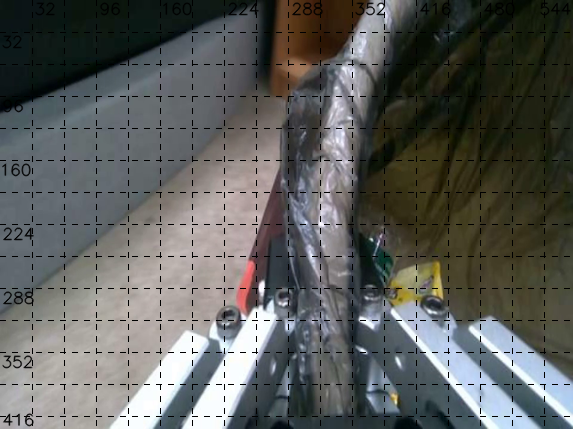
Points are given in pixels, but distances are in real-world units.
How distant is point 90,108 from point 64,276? around 18.4 centimetres
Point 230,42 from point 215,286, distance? around 37.3 centimetres
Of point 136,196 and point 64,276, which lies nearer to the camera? point 64,276
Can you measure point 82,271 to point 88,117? around 16.8 centimetres
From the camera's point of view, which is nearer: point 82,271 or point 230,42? point 82,271
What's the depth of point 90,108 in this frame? around 37.9 centimetres
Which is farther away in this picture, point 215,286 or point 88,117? point 215,286
